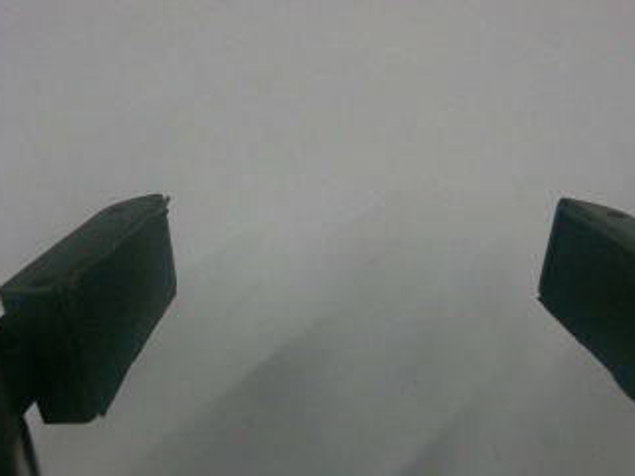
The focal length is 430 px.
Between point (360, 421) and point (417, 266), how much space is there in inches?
2.03

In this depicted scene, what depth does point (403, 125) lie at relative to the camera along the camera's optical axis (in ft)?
0.597

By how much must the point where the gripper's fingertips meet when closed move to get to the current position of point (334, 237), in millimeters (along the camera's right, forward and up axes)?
(-2, 41, -4)

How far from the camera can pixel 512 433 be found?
0.109 metres

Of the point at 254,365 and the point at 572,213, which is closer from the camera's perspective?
the point at 572,213

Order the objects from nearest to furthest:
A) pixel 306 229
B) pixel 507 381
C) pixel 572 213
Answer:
pixel 572 213
pixel 507 381
pixel 306 229

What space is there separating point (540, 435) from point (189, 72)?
211 mm

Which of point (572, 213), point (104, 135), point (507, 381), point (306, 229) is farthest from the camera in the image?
point (104, 135)

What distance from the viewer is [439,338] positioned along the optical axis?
0.125 m

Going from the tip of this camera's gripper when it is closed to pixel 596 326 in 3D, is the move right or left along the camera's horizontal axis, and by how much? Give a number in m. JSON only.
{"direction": "right", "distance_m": 0.045}

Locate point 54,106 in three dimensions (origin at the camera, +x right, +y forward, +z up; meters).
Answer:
(-0.125, 0.207, 0.063)

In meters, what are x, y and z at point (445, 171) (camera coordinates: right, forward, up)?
(0.049, 0.164, 0.026)

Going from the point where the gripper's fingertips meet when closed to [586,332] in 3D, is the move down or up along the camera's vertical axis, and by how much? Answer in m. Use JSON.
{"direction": "down", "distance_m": 0.023}

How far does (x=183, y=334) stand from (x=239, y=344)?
0.058 ft

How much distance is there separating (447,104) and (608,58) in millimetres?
88

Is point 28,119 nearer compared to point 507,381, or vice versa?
point 507,381

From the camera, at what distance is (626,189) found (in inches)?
6.04

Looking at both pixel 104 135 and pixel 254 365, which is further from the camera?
pixel 104 135

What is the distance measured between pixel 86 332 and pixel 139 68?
0.636 ft

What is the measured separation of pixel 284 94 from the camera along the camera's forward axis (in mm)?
201

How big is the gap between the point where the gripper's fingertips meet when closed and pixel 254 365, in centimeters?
5.1

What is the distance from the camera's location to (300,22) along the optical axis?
0.240 m

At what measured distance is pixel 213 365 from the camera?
0.410ft

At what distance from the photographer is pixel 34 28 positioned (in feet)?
0.843

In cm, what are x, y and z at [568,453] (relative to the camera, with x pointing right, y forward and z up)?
(6.3, 10.6, -5.4)

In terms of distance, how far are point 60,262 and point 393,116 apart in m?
0.150

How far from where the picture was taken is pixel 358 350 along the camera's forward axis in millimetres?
125
